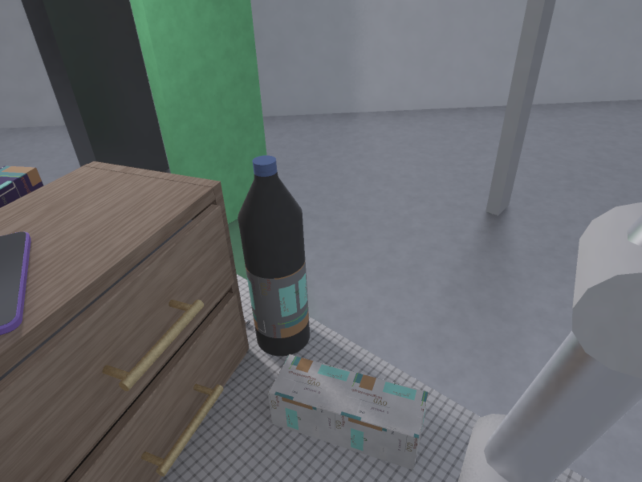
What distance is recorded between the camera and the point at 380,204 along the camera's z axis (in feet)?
7.92

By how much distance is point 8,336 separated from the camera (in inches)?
13.37

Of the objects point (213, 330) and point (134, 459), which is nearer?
point (134, 459)

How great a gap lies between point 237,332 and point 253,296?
5.7 cm

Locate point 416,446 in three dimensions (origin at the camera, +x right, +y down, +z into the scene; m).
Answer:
(0.111, 0.236, 0.515)

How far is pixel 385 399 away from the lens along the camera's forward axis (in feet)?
1.80

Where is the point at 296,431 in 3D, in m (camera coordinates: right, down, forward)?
(-0.032, 0.252, 0.590)

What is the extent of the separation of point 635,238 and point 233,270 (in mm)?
485

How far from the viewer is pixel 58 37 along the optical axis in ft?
7.12

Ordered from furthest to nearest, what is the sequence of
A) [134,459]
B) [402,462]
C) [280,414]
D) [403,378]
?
[403,378]
[280,414]
[402,462]
[134,459]

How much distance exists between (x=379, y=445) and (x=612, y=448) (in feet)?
3.47

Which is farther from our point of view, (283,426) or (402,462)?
(283,426)

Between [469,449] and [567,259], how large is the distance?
71.42 inches

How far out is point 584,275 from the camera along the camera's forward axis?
0.25 m

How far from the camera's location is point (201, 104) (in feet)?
6.32

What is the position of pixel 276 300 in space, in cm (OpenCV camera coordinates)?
(-6.4, 8.5, 63.7)

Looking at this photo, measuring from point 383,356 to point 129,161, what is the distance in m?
1.97

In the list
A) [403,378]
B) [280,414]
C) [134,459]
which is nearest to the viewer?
[134,459]

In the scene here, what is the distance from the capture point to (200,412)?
524 mm

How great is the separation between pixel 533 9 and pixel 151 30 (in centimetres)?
148.4

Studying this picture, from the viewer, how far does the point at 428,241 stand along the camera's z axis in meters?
2.10

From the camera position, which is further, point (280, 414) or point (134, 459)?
point (280, 414)

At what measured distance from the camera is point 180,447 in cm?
49.1
